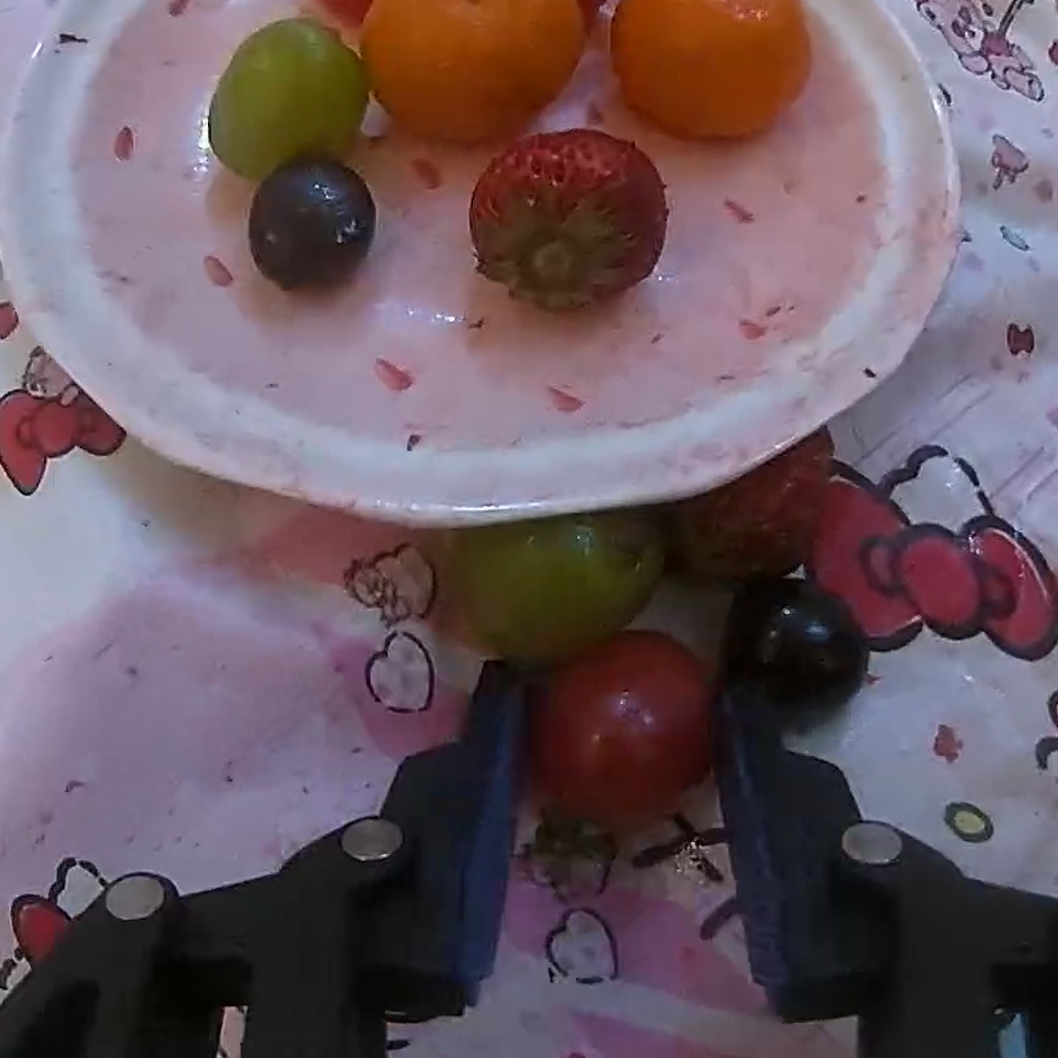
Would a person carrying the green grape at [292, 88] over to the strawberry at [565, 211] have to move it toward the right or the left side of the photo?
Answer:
right
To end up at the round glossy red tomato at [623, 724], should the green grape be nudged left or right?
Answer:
right
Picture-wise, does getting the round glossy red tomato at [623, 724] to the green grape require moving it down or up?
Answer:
up
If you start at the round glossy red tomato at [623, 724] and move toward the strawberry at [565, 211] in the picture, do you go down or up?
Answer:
up
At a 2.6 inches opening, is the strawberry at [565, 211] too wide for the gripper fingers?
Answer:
No
